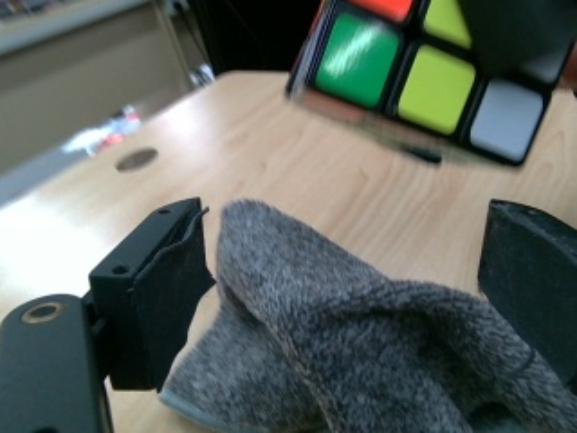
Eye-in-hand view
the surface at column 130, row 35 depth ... 1.573 meters.
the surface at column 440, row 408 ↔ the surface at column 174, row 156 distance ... 0.369 meters.
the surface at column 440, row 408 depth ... 0.146 meters.
